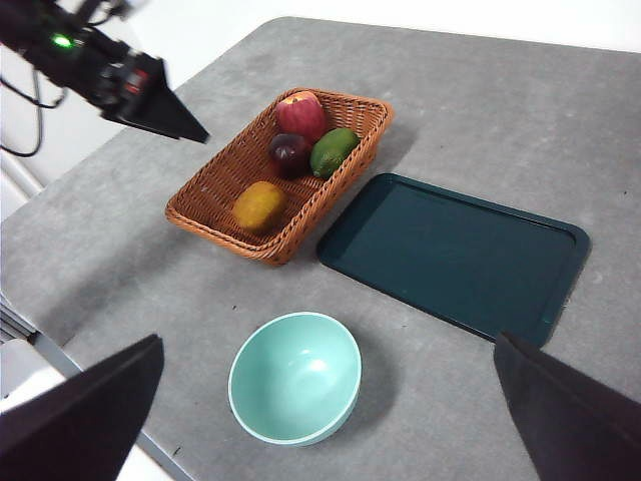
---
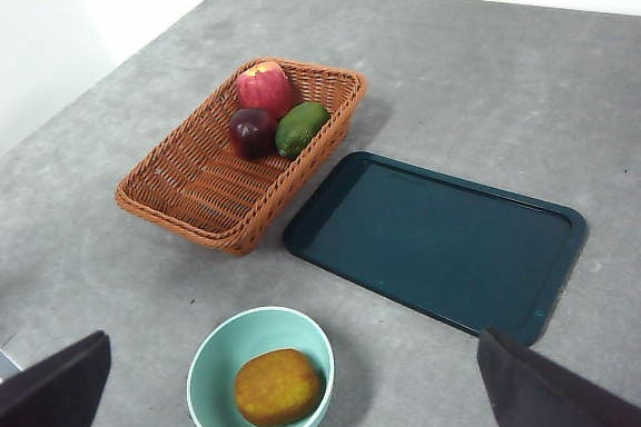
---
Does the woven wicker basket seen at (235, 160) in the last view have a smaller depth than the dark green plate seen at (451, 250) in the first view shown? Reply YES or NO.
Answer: NO.
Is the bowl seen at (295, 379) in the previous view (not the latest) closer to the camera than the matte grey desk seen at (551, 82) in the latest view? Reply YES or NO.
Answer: YES.
